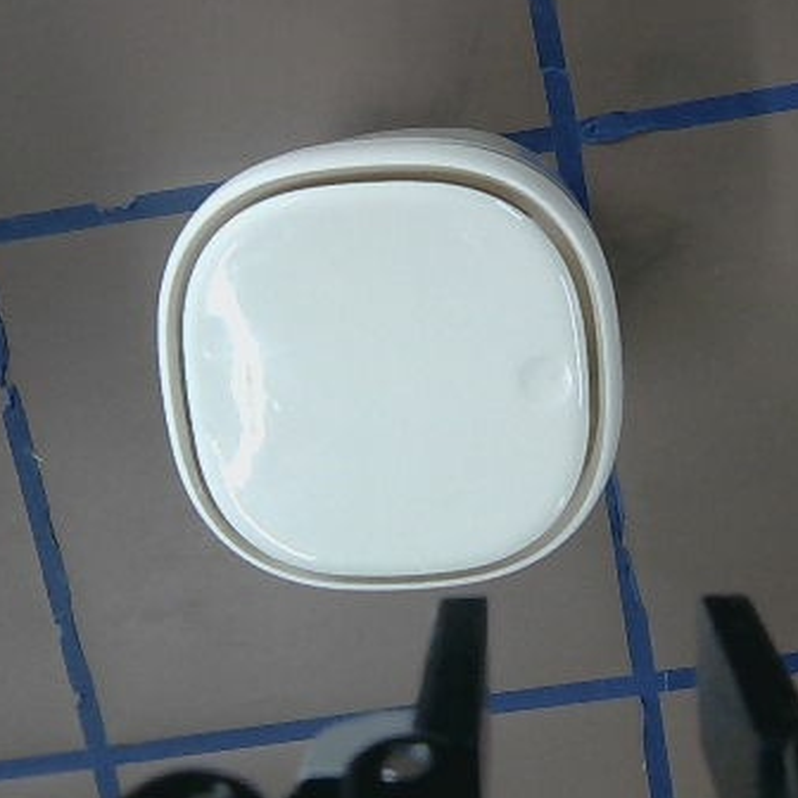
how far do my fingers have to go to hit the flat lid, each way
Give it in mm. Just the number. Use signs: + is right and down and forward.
-46, -7, 150
